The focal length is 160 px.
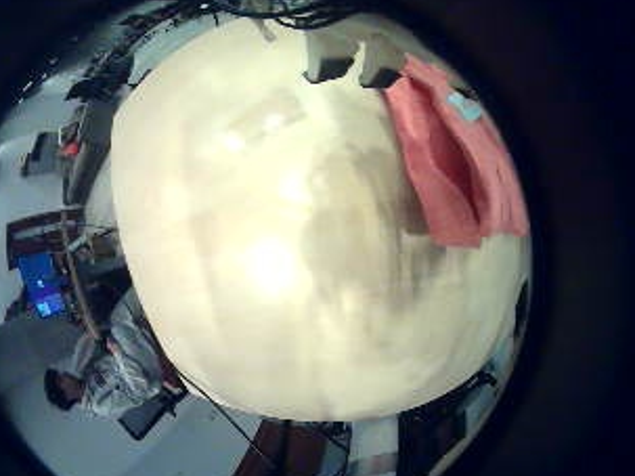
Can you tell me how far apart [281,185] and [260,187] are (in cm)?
2.0

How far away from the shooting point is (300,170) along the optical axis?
0.447ft

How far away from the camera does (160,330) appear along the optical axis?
0.511 feet

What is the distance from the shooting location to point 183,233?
5.51 inches

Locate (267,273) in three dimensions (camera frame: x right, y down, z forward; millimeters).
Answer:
(-47, 34, 144)

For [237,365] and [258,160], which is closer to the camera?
[258,160]

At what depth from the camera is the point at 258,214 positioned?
13.9 centimetres

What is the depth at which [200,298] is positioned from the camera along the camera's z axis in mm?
147

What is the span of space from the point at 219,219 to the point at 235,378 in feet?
0.804

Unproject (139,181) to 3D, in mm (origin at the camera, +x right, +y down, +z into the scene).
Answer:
(-253, -108, 131)

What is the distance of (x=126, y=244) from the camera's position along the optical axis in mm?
140

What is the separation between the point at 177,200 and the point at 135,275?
7.69 inches

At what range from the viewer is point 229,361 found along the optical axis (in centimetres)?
15.6

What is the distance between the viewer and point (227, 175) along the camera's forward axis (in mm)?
135

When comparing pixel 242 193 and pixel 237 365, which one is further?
pixel 237 365

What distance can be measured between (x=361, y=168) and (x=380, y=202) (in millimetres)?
31

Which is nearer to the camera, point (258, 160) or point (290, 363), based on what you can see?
point (258, 160)

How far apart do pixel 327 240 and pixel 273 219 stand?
51mm

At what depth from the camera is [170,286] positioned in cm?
14.6

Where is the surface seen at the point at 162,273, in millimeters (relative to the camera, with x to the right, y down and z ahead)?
(-216, 46, 145)
